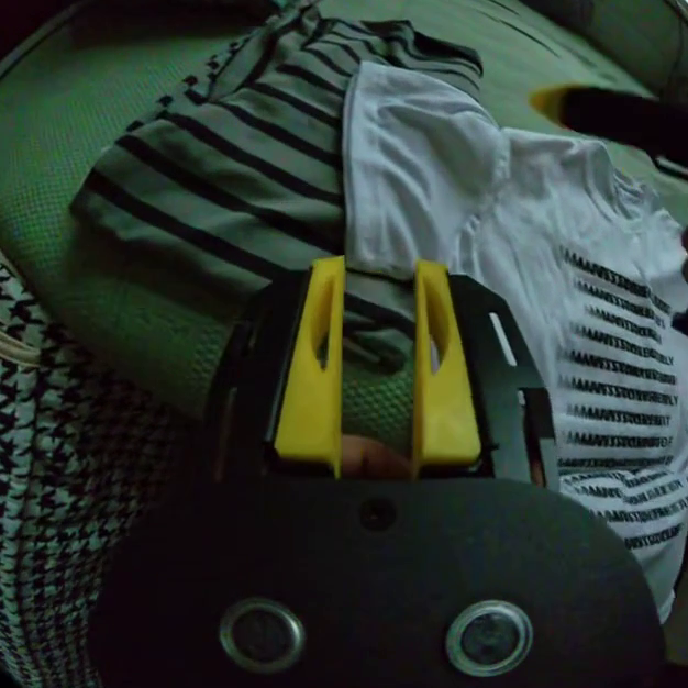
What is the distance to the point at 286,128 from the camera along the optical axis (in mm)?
189

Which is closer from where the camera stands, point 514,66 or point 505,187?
point 505,187

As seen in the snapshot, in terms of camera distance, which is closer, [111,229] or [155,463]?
[111,229]

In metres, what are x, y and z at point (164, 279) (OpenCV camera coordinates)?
(-0.119, -0.037, 0.184)

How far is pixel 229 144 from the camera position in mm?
176

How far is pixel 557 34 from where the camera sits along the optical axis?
1.428ft

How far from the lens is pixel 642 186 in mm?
283

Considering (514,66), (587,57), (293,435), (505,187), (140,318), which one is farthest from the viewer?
(587,57)

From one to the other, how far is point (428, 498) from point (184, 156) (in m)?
0.224

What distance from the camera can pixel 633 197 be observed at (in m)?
0.283

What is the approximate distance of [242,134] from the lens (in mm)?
179

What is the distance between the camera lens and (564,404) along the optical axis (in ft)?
0.751

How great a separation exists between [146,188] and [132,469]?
352 mm

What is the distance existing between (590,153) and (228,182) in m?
0.407

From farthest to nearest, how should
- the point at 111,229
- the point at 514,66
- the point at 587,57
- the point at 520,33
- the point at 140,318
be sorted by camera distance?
the point at 587,57
the point at 520,33
the point at 514,66
the point at 140,318
the point at 111,229

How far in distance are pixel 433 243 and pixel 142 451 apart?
419 mm

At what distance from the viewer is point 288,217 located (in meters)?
0.186

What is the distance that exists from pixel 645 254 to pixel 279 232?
1.433 feet

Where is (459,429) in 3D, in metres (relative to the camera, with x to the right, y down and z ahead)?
(0.027, 0.021, 0.069)

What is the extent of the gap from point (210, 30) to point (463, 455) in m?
0.471

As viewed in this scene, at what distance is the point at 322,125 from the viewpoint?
0.643 feet

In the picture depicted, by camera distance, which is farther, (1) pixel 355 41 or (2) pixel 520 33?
(2) pixel 520 33

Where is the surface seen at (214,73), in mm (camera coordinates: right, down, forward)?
(-118, -216, 181)
